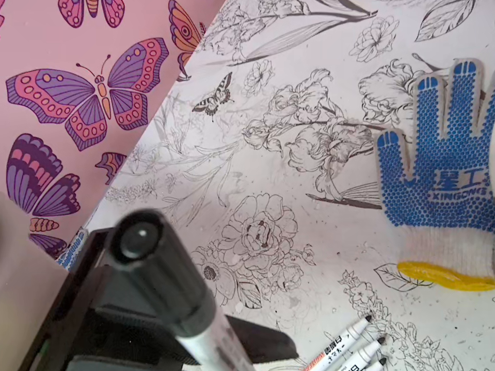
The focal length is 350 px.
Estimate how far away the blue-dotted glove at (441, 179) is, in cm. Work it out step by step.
True size ~ 22.0 cm
Endpoints: (428, 281), (456, 62)
Apparent size = sqrt((456 - 428)**2 + (281 - 62)**2) = 221 px
Distance from the camera = focal length * true size / apparent size = 350 * 22.0 / 221 = 34.8 cm
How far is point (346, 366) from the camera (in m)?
0.31
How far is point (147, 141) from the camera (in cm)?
64.8
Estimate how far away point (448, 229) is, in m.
0.31
